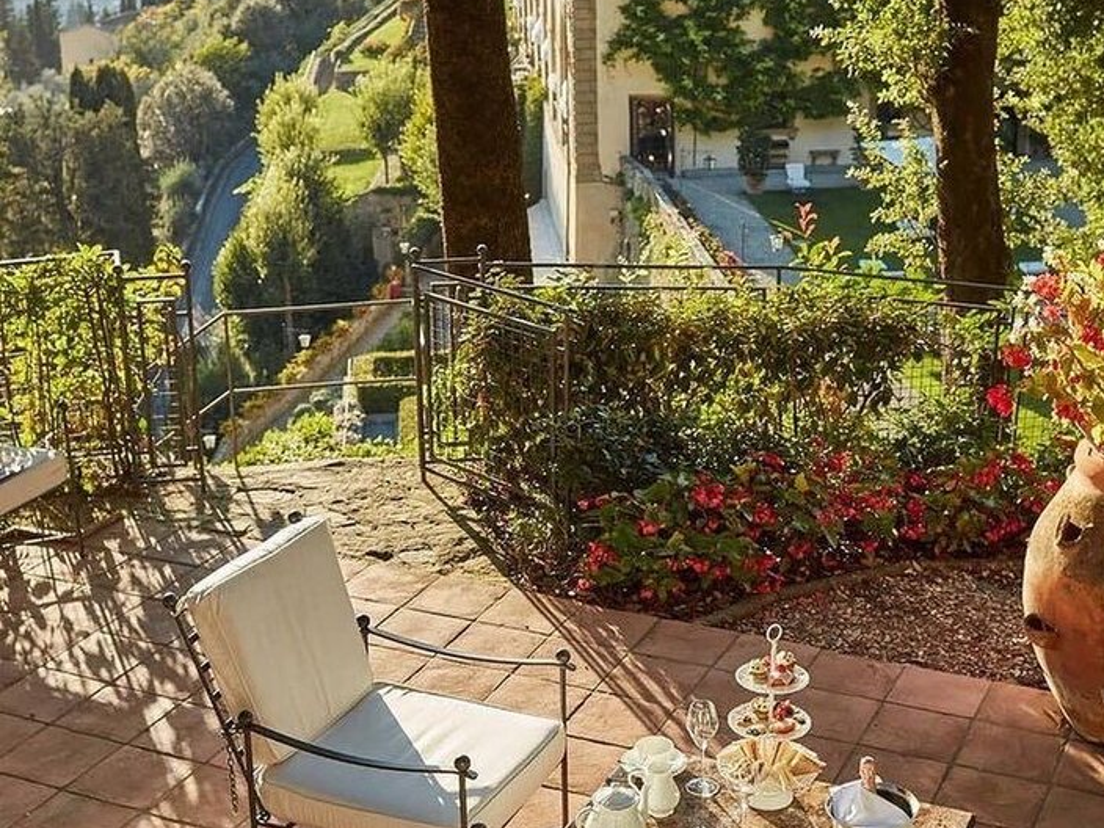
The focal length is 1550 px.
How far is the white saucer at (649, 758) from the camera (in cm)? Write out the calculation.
Opposite edges: (620, 758), (688, 758)
Real span ≈ 17.9 cm
Apparent span = 688 - 620 = 68 px
Depth = focal length * real span / apparent span = 1550 * 17.9 / 68 = 408.0 cm
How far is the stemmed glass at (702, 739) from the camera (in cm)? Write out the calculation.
Opposite edges: (702, 699), (702, 800)
Real span ≈ 26.4 cm
Apparent span = 800 - 699 = 101 px
Depth = focal length * real span / apparent span = 1550 * 26.4 / 101 = 405.1 cm
